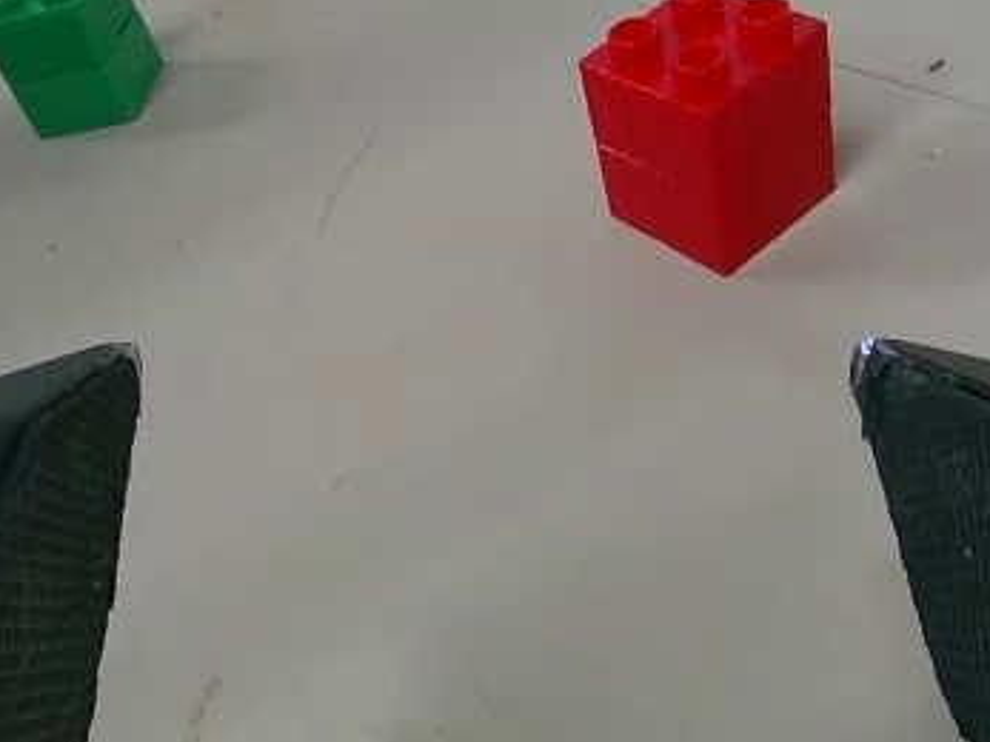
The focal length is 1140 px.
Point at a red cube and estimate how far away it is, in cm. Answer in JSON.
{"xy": [706, 89], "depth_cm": 17.9}
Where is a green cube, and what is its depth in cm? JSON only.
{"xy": [58, 12], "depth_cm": 28.2}
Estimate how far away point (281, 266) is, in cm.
23.2
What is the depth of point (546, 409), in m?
0.18
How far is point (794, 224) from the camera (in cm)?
19.8
